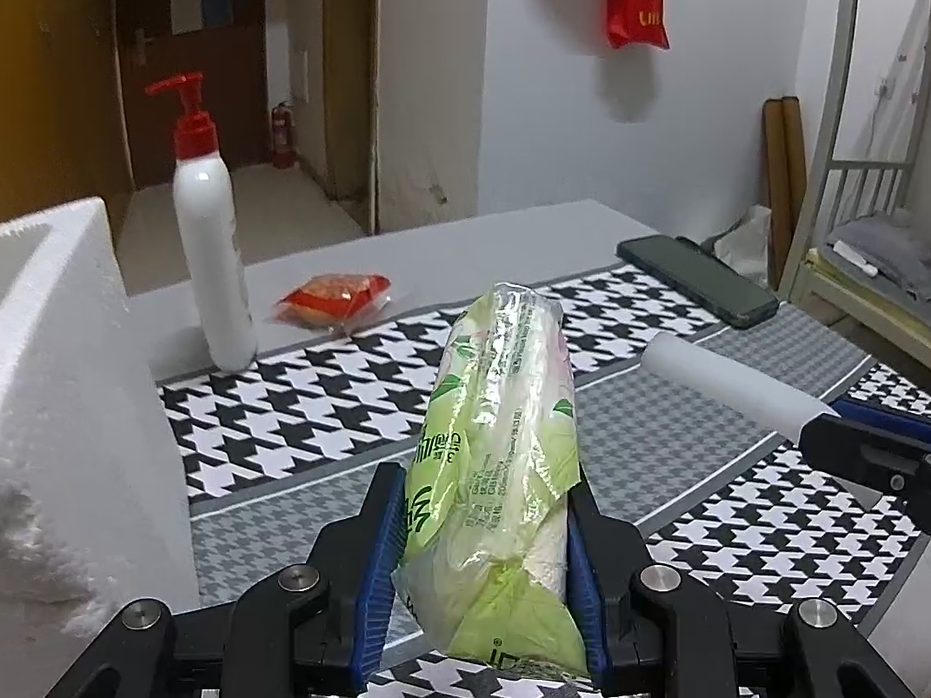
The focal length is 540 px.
1. If the black phone were pushed to the left in the image, would it end up nearer the photo's centre?
yes
2. To grab the black phone, should the gripper move toward the right or left side of the image?
right
3. In photo terms, if a rope tied to the white foam box @ <45, 406> is pulled rightwards, does the white foam box @ <45, 406> move away from the centre or toward the centre?
toward the centre
4. I want a half-size crop that includes the part of the white foam box @ <45, 406>. Which half do I discard, left or right?
right
